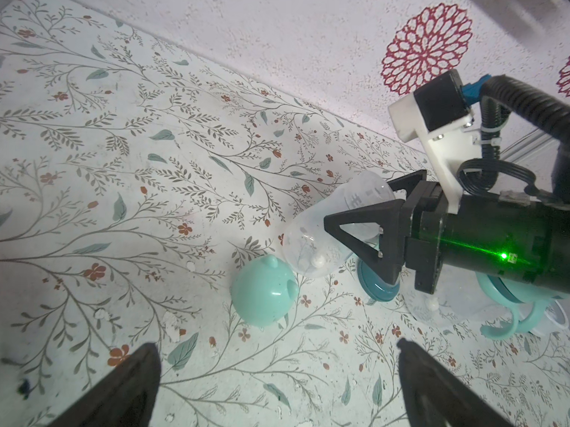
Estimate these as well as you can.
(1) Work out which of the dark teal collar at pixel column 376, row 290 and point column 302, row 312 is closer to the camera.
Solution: Going with point column 302, row 312.
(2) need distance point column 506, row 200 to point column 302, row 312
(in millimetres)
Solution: Looks like 218 millimetres.
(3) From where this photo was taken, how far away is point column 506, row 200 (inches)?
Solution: I'd say 7.2 inches.
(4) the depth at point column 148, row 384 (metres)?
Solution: The camera is 0.087 metres from point column 148, row 384.
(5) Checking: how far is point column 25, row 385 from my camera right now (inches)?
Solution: Around 7.1 inches.
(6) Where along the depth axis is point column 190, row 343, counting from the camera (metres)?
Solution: Depth: 0.236 metres.
